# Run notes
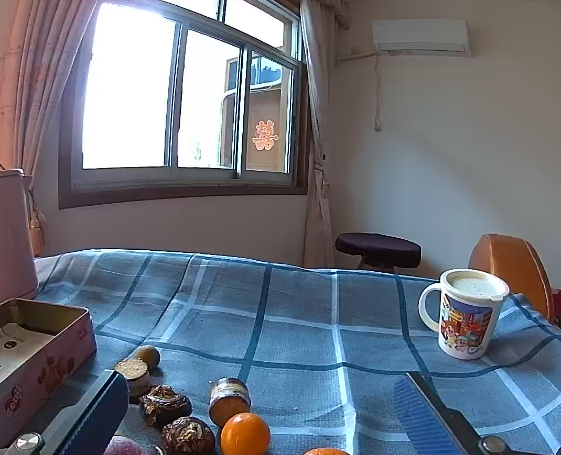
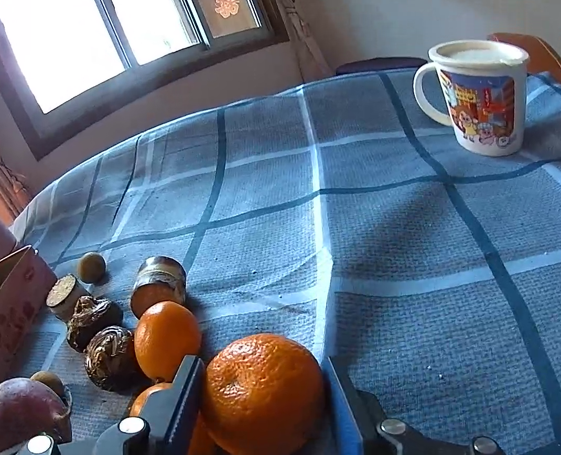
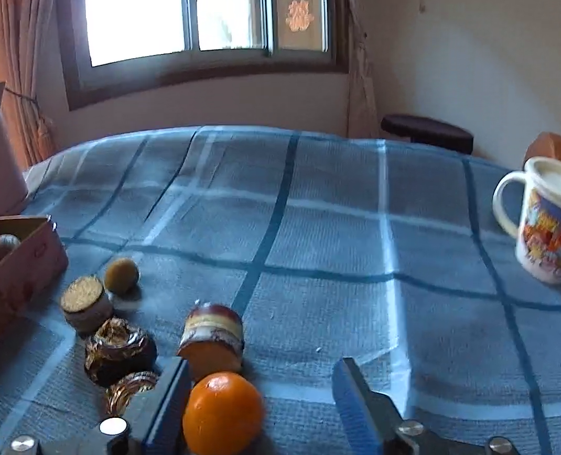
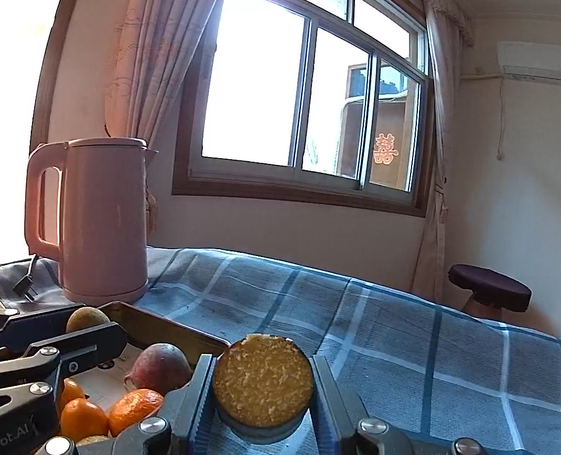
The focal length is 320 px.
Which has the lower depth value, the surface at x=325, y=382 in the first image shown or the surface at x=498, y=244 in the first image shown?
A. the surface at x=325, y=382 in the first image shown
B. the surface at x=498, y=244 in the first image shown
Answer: A.
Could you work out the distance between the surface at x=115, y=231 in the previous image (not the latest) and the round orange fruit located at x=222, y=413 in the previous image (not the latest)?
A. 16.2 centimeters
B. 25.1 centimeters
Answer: B.
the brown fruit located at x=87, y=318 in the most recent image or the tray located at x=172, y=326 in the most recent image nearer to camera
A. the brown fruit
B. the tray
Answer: A.
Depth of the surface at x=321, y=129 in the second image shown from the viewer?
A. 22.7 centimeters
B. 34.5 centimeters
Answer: B.
